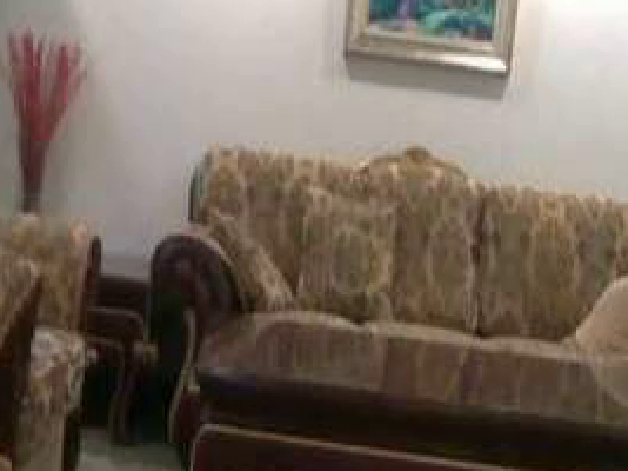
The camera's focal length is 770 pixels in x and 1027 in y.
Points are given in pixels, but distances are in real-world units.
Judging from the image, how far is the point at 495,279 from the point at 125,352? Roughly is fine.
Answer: around 1.6 metres
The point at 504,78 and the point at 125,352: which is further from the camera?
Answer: the point at 504,78
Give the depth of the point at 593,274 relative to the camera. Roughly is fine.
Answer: around 3.5 metres
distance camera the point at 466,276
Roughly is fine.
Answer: around 3.5 metres
